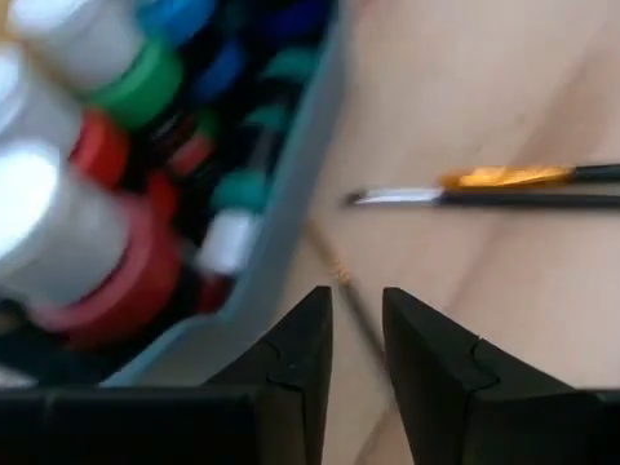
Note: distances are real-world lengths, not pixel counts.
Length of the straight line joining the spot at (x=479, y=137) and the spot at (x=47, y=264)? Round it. Between the spot at (x=479, y=137) and the spot at (x=47, y=264), the distance is 6 in.
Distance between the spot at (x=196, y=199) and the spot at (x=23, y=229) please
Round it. The distance from the spot at (x=196, y=199) to the spot at (x=23, y=229) is 3 in.
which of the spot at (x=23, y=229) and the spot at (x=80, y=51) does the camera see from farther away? Comparing the spot at (x=80, y=51) and the spot at (x=23, y=229), the more distant object is the spot at (x=80, y=51).
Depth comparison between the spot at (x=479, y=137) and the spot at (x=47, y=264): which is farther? Between the spot at (x=479, y=137) and the spot at (x=47, y=264), the more distant from the lens is the spot at (x=479, y=137).
